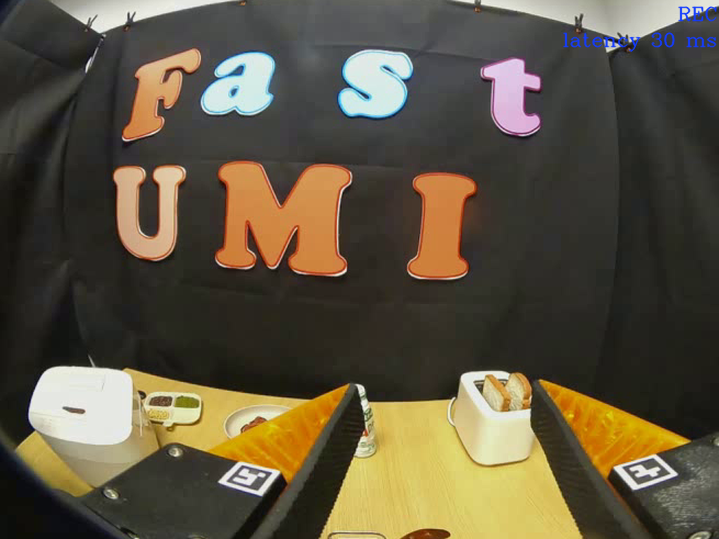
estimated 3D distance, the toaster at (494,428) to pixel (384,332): 46.9 cm
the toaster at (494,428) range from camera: 52.5 cm
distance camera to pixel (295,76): 83.7 cm
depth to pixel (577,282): 90.1 cm
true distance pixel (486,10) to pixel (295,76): 67.2 cm
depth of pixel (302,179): 87.8 cm
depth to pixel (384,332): 95.0 cm
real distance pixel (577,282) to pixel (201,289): 111.2 cm
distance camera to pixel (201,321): 97.3 cm
